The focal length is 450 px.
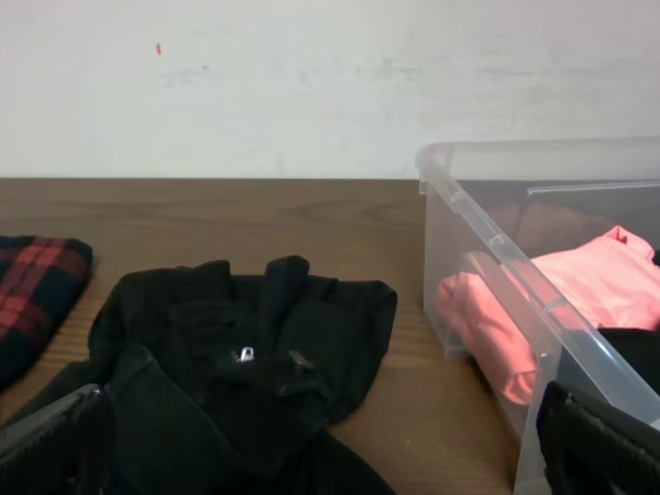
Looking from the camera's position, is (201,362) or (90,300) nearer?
(201,362)

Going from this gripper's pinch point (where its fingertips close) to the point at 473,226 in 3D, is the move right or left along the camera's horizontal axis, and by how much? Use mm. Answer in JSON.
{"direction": "right", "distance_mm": 79}

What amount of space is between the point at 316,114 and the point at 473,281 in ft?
1.160

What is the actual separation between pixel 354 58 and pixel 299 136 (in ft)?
0.382

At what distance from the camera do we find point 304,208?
53.1cm

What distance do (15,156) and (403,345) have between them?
0.575 m

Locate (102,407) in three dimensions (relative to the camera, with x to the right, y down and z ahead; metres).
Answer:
(-0.049, 0.034, 0.093)

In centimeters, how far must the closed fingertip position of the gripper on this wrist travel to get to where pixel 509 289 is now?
14.4

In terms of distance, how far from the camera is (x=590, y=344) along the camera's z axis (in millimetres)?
161

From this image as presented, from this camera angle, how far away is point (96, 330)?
26.7 cm

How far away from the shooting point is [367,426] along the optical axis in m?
0.279

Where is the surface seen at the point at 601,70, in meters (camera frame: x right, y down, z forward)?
(0.328, -0.213, 0.543)

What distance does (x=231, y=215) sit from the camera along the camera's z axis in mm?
514

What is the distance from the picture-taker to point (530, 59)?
0.536m

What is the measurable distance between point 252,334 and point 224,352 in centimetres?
2.2

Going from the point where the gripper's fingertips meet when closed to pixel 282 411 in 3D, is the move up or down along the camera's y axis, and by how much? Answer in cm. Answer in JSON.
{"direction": "down", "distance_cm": 4.4}

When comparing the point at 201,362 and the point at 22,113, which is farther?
the point at 22,113

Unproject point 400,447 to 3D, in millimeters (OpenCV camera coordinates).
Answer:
(42, 119, 266)

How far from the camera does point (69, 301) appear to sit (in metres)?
0.361

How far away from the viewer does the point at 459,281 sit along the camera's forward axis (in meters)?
0.292

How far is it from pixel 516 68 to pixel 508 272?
1.391 feet

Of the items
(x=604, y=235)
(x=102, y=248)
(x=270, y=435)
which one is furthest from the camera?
(x=102, y=248)

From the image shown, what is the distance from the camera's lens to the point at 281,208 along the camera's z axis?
0.530 meters

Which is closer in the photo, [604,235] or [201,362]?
[201,362]

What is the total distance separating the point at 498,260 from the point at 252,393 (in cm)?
13.7

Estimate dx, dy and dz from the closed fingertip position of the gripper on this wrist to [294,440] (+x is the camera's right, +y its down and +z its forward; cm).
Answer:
(-1.2, 5.1, 10.1)

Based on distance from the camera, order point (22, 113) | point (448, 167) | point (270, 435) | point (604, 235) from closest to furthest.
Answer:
1. point (270, 435)
2. point (448, 167)
3. point (604, 235)
4. point (22, 113)
